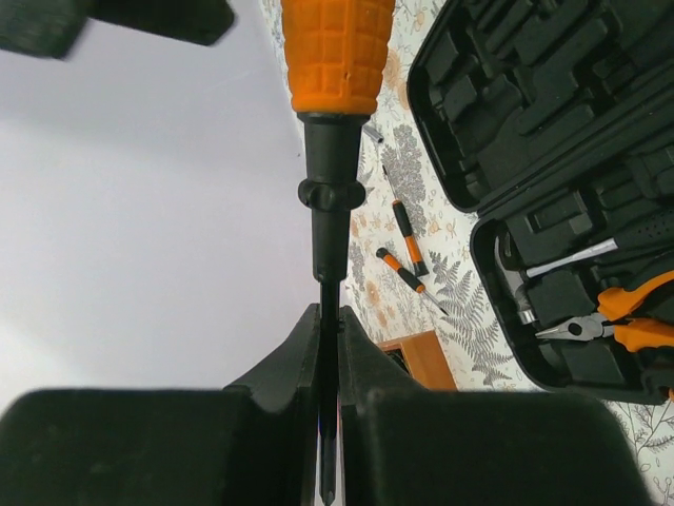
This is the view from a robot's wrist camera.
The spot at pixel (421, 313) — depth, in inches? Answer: around 20.4 in
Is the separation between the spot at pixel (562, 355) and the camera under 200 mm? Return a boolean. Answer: false
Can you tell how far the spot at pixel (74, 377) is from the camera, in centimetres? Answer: around 59.1 cm
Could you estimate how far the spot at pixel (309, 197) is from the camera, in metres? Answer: around 0.099 m
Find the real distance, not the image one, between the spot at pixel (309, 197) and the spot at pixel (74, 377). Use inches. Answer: around 25.6 in
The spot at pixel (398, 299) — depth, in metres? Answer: around 0.567 m
